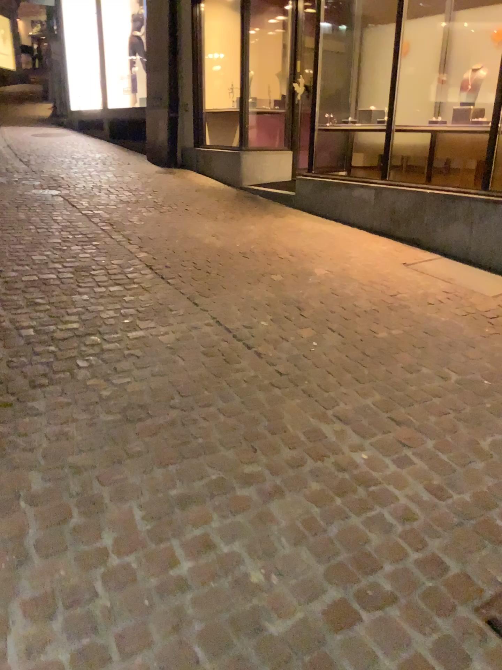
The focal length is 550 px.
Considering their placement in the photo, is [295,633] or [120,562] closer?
[295,633]

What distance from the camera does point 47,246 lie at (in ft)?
14.1

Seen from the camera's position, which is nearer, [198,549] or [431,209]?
[198,549]

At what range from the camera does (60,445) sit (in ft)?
6.70

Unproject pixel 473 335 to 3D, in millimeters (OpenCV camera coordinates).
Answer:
(1305, 43, 3238)

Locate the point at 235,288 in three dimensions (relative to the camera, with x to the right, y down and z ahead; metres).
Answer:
(-0.10, -0.27, 3.76)

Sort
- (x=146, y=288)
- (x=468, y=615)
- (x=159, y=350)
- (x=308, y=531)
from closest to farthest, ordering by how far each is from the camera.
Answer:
(x=468, y=615)
(x=308, y=531)
(x=159, y=350)
(x=146, y=288)

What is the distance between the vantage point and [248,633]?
1.39 m

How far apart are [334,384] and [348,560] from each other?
1.07 meters

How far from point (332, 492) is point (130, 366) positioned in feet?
3.85

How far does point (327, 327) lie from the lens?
10.6 ft

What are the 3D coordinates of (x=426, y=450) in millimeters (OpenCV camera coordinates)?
(694, 482, 2182)

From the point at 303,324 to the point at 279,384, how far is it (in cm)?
74

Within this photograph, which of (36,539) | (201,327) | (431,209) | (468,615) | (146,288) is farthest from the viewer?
(431,209)

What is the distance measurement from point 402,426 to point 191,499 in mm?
982

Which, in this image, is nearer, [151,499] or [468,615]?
[468,615]

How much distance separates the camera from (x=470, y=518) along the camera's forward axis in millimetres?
1859

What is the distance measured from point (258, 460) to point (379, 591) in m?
0.65

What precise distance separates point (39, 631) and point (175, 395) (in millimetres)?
1172

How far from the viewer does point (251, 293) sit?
368 centimetres

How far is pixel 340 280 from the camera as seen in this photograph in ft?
13.2

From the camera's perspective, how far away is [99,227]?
4.85m

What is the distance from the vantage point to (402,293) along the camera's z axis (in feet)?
12.6
